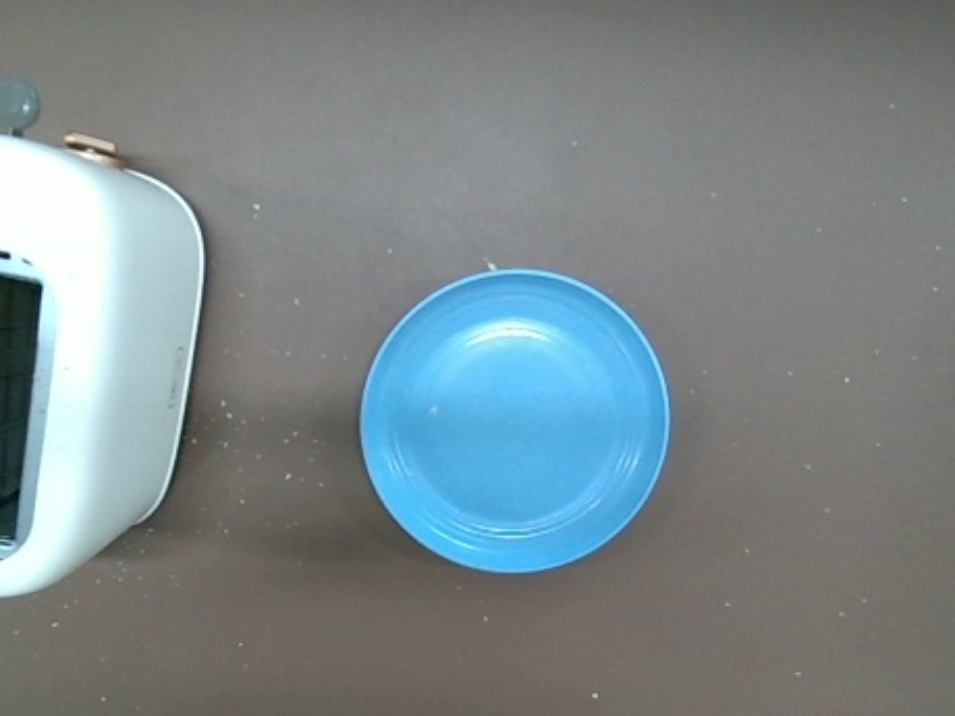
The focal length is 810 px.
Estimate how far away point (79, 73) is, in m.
0.496
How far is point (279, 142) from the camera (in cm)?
50.6
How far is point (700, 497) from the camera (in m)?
0.552
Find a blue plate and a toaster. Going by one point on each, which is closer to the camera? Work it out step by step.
Blue plate: pixel (515, 405), depth ≈ 53.1 cm
Toaster: pixel (65, 258), depth ≈ 36.1 cm
Comparison: 36.1 < 53.1
Closer: toaster
